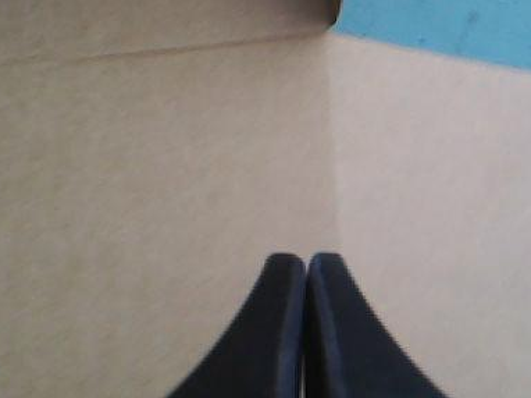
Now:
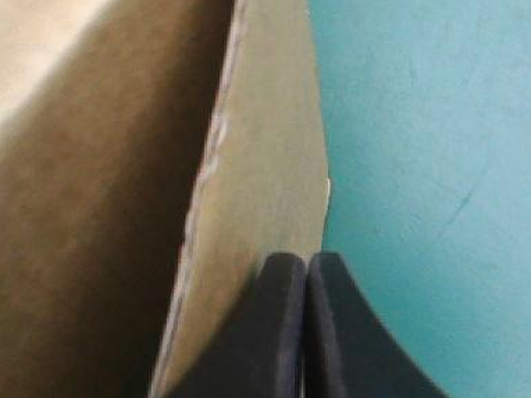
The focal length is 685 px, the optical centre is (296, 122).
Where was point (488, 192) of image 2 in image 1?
[375, 34]
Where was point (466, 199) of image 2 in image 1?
[361, 37]
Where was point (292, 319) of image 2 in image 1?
on the gripper
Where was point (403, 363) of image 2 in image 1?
on the gripper
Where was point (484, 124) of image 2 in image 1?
out of view
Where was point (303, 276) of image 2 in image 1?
on the gripper
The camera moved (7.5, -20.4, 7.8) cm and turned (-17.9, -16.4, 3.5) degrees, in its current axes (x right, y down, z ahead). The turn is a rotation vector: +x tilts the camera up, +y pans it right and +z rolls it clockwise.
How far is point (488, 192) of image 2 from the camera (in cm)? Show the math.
Same point in image 1: (375, 34)
Lens distortion: small
With the camera's turn undone = (375, 34) rotated by (17.9, 16.4, -3.5) degrees = (594, -233)
Parallax in y = -233 − 192 = -425 px
Pixels from centre = -233 − 122 = -355 px
Depth = (focal length × move down − pixels from centre × move ahead) ÷ parallax = (685 × (-20.4) − (-355) × 7.8) ÷ (-425) = (-13974 − (-2769)) ÷ (-425) = -11205 ÷ (-425) = 26.4 cm
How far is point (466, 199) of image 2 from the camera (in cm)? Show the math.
Same point in image 1: (361, 37)
Lens distortion: small
With the camera's turn undone = (361, 37) rotated by (17.9, 16.4, -3.5) degrees = (576, -226)
Parallax in y = -226 − 199 = -425 px
Pixels from centre = -226 − 122 = -348 px
Depth = (focal length × move down − pixels from centre × move ahead) ÷ parallax = (685 × (-20.4) − (-348) × 7.8) ÷ (-425) = (-13974 − (-2714.4)) ÷ (-425) = -11259.6 ÷ (-425) = 26.5 cm
